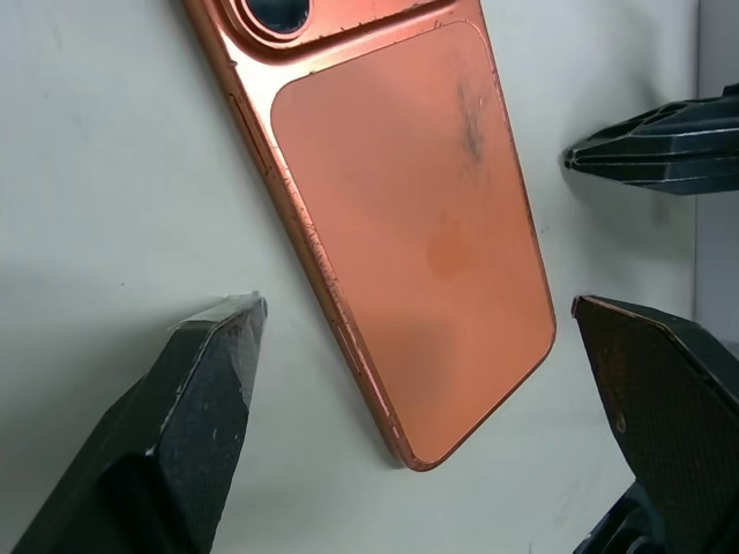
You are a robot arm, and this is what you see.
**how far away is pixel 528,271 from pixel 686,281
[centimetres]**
13.9

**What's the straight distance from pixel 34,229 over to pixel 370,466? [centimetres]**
10.0

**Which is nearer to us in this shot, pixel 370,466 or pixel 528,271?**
pixel 370,466

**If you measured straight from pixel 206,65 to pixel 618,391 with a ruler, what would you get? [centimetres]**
10.3

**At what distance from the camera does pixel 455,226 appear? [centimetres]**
13.0

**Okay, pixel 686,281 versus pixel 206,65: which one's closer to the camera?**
pixel 206,65

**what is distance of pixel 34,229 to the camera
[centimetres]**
8.2

